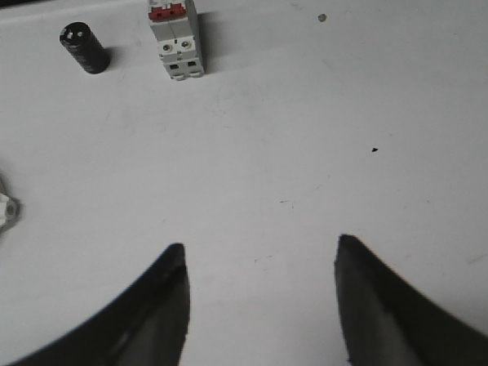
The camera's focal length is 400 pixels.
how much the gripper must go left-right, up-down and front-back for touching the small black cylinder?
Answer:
left 176 millimeters; up 43 millimeters; forward 301 millimeters
